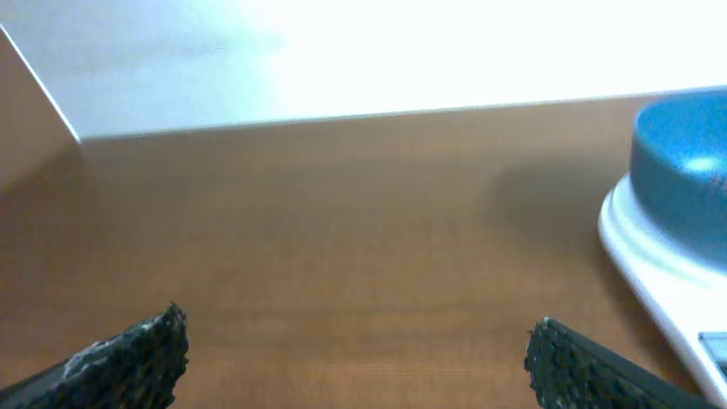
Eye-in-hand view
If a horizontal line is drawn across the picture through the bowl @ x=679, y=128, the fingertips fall below it.
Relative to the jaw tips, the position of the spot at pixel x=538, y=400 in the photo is lower.
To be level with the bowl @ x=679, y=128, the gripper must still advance 22.2 cm.
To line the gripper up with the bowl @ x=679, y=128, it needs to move 25.5 cm to the right.
